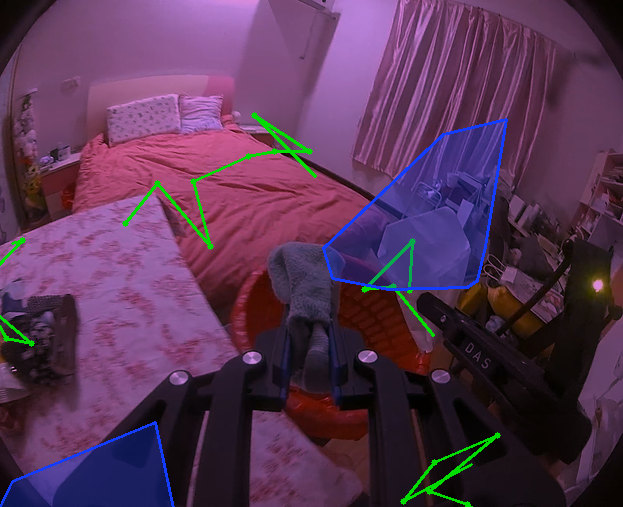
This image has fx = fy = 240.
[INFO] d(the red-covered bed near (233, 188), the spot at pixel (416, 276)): 1068 millimeters.
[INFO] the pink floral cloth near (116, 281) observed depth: 235 millimeters.
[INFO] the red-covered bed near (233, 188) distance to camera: 1090 millimeters.
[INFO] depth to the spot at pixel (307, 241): 886 millimeters.
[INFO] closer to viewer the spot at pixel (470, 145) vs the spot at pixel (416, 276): The spot at pixel (416, 276).
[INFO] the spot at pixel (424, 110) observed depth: 1807 millimeters.
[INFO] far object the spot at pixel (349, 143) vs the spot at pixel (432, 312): The spot at pixel (349, 143).
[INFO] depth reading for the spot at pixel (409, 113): 1919 millimeters.
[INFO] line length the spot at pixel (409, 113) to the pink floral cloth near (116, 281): 2524 millimeters.
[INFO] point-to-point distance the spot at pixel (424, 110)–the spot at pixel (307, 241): 1967 millimeters.
